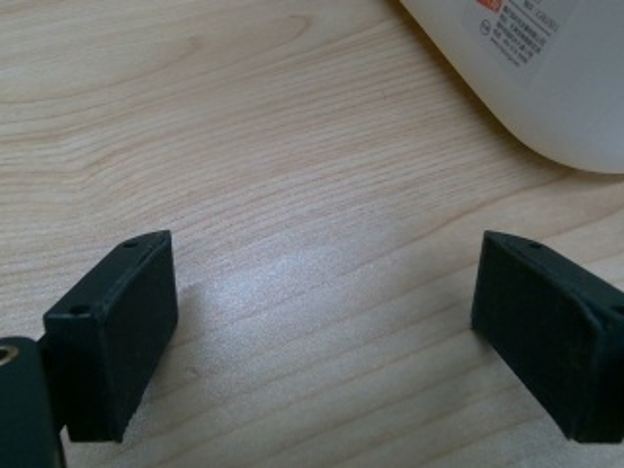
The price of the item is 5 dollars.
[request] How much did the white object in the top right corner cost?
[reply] Can't tell from the photo
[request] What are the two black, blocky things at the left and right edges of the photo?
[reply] The gripper's fingers
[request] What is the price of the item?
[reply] 5 dollars
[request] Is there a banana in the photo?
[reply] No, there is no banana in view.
[request] Checking: how far is the surface at column 371, row 262 from the surface at column 562, row 162 (cm)? Round it. Reply in plain English.
[reply] The distance separating the surface at column 371, row 262 and the surface at column 562, row 162 is roughly 7 cm.
[request] Okay, the table near column 67, row 117 versus the surface at column 205, row 389: which one's closer to the camera? Reply in plain English.
[reply] Between the table near column 67, row 117 and the surface at column 205, row 389, the lens is nearest to the surface at column 205, row 389.
[request] What is the distance between the surface at column 529, row 188 and the surface at column 205, row 389, measured point to point (cm)? Round it. Reply in plain English.
[reply] The actual distance between the surface at column 529, row 188 and the surface at column 205, row 389 is close to 11 cm.
[request] Say how far the surface at column 256, row 24 is from the table near column 67, row 117. Report lengths in cm. Round it. Reply in plain English.
[reply] The segment joining the surface at column 256, row 24 and the table near column 67, row 117 has a length of 8 cm.
